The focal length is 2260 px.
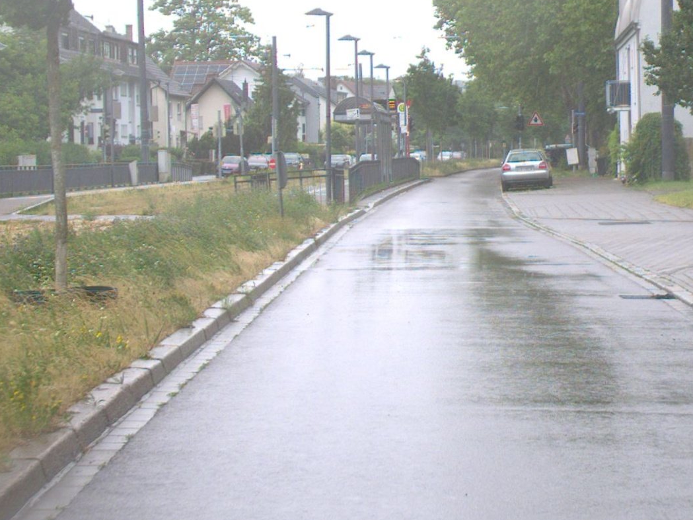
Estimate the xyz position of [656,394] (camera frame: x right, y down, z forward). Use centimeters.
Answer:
(192, 83, 1403)

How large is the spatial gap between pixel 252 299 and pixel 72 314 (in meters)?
3.30

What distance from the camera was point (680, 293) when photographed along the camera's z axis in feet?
74.1

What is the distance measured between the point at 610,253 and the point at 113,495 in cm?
2162

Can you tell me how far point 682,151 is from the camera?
246 ft

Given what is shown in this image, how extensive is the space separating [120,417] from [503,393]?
3025mm

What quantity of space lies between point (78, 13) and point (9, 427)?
7.58 m

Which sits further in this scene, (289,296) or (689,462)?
(289,296)

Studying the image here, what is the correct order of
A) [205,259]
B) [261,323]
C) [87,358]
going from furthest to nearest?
[205,259] → [261,323] → [87,358]

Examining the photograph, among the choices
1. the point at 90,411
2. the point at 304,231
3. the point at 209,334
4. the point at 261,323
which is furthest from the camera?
the point at 304,231

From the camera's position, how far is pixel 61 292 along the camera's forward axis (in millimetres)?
17532

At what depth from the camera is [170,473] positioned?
10.4 m

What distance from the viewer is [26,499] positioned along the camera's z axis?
9256 mm

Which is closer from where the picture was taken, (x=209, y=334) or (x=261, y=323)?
(x=209, y=334)

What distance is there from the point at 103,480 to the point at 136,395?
2.55 metres

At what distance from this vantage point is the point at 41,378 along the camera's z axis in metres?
11.3

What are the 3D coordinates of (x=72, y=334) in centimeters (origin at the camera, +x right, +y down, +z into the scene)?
(-177, 48, 1475)

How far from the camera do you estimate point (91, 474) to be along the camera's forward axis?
10.4 meters

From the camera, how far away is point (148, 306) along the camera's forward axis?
17153 mm

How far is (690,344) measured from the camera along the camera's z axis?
17.7 meters

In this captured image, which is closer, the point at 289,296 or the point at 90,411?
the point at 90,411

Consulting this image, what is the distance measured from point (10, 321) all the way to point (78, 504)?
5.89m

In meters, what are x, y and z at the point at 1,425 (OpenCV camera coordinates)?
(-1.65, 0.79, 10.96)
